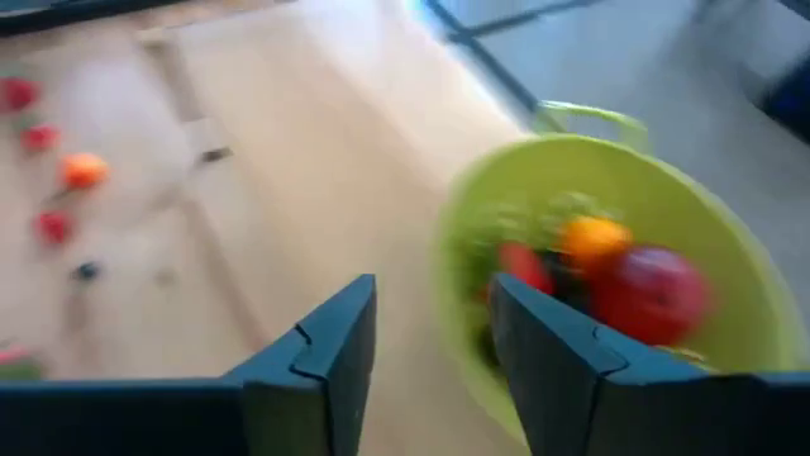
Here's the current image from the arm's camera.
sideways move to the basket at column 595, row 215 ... right 9.4 cm
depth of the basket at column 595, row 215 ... 21.9 cm
